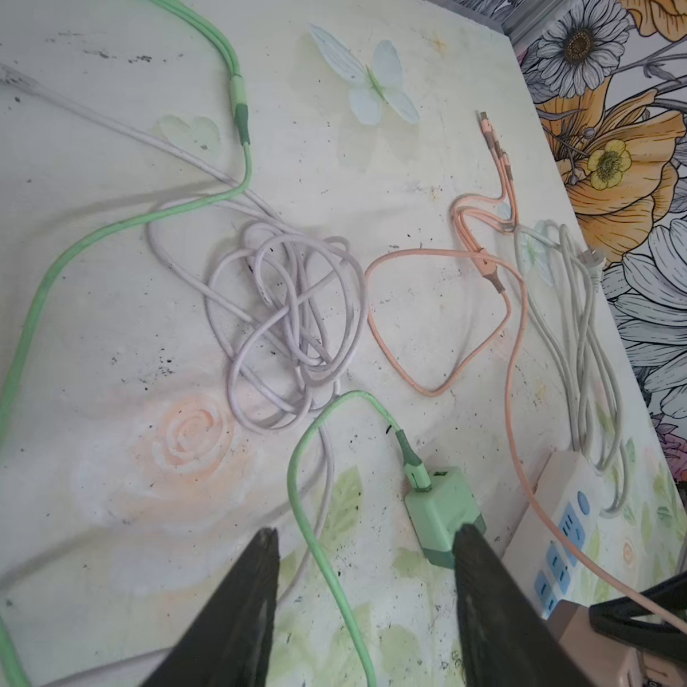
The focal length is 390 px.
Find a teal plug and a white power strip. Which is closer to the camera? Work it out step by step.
Teal plug: pixel (441, 504), depth ≈ 24.2 cm
White power strip: pixel (571, 490), depth ≈ 32.3 cm
Comparison: 24.2 < 32.3
Closer to the camera: teal plug
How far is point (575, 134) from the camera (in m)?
0.601
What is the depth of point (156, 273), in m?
0.196
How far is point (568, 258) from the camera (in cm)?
45.8
